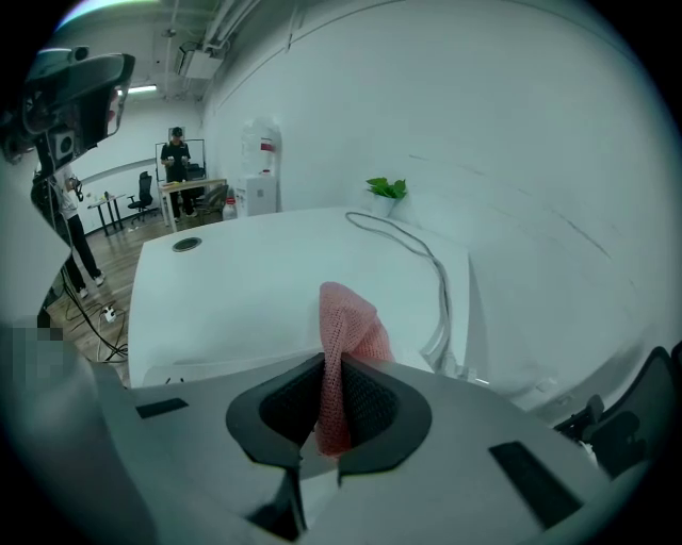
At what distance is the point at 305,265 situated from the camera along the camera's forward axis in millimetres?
277

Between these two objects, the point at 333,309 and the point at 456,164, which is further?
the point at 456,164

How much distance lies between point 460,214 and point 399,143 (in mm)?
433

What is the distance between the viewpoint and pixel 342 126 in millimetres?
734

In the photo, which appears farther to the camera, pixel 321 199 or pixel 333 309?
pixel 321 199

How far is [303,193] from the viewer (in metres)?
1.116

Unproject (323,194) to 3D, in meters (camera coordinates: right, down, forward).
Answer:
(-0.110, -0.530, 1.001)

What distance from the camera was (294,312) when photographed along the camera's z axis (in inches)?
7.39

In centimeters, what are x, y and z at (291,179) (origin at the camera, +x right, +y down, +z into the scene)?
(-38.7, -75.7, 115.1)

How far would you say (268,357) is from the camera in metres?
0.136

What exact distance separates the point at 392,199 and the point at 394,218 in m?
0.105

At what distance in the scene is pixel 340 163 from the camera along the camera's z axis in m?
0.840

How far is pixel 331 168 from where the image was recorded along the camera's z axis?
0.891 m

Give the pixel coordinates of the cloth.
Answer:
(346, 330)

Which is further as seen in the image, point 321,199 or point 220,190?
point 220,190

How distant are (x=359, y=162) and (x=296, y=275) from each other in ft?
2.677

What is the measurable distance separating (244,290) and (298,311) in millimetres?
85

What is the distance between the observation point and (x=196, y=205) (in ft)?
9.093
